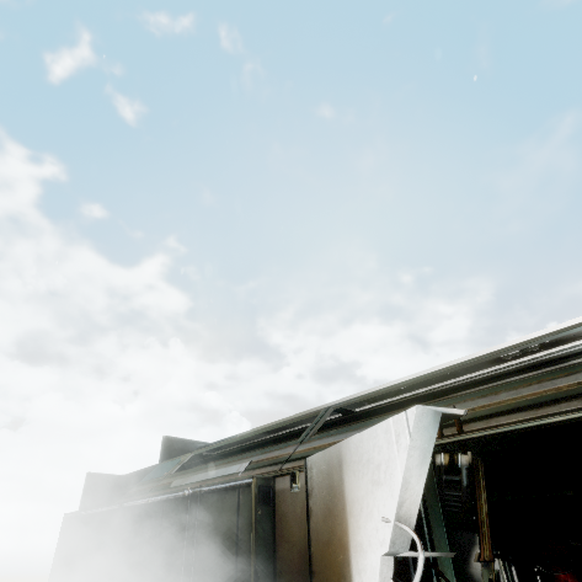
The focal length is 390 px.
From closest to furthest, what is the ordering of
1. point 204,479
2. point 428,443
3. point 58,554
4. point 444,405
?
point 428,443 < point 444,405 < point 204,479 < point 58,554

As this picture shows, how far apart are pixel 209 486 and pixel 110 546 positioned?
3.02m

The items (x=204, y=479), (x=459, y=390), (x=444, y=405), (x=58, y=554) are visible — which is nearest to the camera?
(x=444, y=405)

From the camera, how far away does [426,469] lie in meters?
2.05

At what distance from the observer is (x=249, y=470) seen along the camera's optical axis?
14.8 feet

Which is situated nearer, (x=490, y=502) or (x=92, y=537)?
(x=92, y=537)

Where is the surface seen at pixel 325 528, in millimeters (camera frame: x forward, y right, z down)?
(2640, 227, 1658)

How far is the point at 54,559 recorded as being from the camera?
25.0 feet

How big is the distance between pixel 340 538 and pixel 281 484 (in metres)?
1.46

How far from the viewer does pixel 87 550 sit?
21.0 feet

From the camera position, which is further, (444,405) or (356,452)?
(444,405)

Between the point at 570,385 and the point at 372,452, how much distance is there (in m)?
1.36

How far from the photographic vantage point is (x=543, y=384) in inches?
109

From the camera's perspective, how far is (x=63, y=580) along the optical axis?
6.83 m

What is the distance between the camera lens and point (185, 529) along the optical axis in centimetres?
435

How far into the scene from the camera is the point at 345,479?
253 cm

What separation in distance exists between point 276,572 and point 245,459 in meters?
1.62

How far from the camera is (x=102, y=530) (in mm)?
6189

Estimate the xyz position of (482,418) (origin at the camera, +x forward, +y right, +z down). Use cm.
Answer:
(280, 132, 92)

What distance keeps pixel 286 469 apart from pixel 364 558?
72.9 inches

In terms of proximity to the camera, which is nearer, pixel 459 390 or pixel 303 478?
pixel 303 478

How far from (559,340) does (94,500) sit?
9.63 meters

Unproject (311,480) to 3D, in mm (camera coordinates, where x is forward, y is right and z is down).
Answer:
(2968, 149, 1485)
